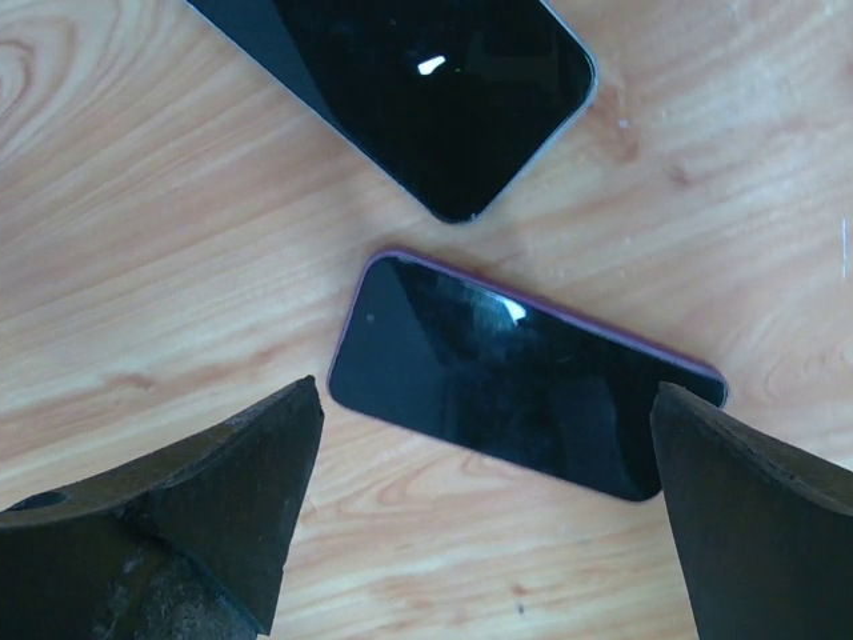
To be level with the dark phone @ x=467, y=363, the gripper must still advance five centimetres.
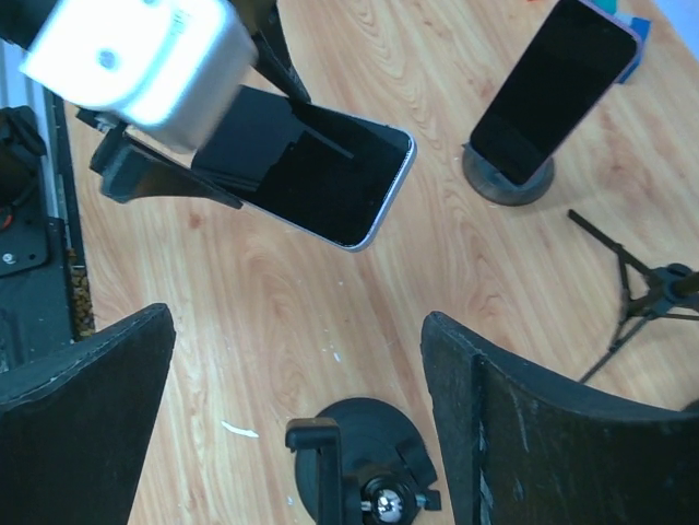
To be level with the phone stand @ x=490, y=183, the gripper must still advance twenty-eight centimetres.
